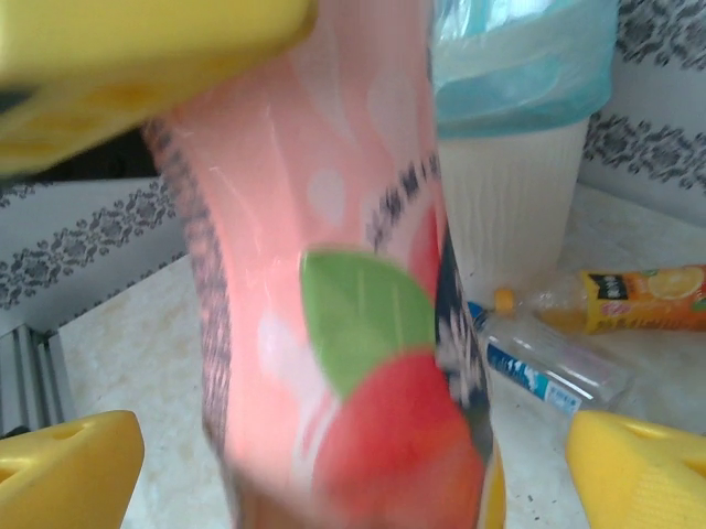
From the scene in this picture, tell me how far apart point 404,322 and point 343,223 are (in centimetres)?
2.1

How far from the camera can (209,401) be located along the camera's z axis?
3.50 inches

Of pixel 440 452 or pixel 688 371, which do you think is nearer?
pixel 440 452

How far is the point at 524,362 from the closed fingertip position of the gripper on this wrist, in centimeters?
32.7

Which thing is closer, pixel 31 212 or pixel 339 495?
pixel 339 495

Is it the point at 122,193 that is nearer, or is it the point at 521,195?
the point at 521,195

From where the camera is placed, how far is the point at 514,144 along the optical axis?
1.084ft

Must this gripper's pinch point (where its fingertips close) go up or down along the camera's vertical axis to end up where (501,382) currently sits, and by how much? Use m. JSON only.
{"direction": "down", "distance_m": 0.076}

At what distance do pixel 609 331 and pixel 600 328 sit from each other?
14 millimetres

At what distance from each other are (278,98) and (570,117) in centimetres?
33.3

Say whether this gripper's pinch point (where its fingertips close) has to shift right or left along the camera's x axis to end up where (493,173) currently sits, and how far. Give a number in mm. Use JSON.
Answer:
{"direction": "right", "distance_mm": 112}

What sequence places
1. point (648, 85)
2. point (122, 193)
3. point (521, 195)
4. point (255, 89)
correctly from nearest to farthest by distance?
point (255, 89) < point (521, 195) < point (648, 85) < point (122, 193)

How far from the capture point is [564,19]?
279 mm

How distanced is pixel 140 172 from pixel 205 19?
83mm

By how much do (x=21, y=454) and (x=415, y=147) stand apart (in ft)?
0.277

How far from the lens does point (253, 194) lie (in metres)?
0.072

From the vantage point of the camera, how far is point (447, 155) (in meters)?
0.337

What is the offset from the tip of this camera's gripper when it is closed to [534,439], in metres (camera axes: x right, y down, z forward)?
(0.158, 0.114, 0.284)

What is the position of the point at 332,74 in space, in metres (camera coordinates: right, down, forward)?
(-0.003, -0.030, 0.066)

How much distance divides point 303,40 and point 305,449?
63mm

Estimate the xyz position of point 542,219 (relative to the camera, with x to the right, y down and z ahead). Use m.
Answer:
(0.180, -0.047, 0.412)

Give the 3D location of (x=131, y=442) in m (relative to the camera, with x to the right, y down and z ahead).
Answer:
(-0.046, 0.036, 0.090)

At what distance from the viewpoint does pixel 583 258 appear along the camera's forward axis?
0.510 m

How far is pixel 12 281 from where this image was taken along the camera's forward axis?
632 mm

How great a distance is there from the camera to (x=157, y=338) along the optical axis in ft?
1.890

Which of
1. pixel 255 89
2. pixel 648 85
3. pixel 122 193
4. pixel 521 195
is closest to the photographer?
pixel 255 89

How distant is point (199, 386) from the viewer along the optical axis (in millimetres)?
503
